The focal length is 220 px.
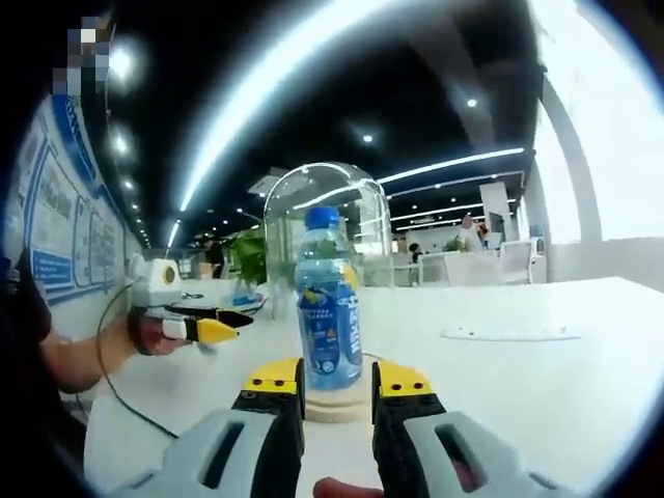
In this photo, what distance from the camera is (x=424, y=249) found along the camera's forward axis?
16.680ft

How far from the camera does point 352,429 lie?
16.3cm

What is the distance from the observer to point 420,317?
53.3 cm

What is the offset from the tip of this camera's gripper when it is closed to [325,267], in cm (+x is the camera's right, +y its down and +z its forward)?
(-2.7, -4.3, 9.4)

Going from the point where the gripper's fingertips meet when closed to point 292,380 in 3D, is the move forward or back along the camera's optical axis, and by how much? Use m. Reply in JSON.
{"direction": "back", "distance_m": 0.060}

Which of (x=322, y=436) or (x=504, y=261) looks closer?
(x=322, y=436)

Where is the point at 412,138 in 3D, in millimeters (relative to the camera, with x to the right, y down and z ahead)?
(1107, -1809, 2927)

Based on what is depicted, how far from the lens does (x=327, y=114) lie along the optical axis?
2448 millimetres

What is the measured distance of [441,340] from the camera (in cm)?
36.0

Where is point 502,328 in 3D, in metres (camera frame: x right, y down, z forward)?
(0.327, 0.148, 0.337)

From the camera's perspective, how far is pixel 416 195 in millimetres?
4970

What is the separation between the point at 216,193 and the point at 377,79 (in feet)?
12.405

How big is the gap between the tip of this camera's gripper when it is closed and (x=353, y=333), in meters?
0.105

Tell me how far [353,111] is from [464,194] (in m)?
3.948

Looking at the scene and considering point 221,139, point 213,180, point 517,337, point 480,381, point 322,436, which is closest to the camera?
point 322,436

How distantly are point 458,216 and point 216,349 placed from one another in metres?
5.828

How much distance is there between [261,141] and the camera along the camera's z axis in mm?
2816

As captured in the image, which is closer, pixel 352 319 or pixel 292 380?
pixel 292 380

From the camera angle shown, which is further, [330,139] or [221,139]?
[330,139]

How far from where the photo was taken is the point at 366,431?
157 mm

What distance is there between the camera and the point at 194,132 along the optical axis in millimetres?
2133

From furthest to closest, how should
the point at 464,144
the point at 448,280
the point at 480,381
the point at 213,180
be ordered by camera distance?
the point at 213,180 > the point at 464,144 > the point at 448,280 > the point at 480,381

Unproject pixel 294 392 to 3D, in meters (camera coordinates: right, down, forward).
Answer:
(-0.015, 0.045, 0.061)

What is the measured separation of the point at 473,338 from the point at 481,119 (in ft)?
11.259

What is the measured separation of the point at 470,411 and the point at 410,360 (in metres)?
0.154

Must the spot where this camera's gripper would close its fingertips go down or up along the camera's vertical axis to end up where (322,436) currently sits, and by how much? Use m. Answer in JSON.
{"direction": "down", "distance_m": 0.114}

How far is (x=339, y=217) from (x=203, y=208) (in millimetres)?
5430
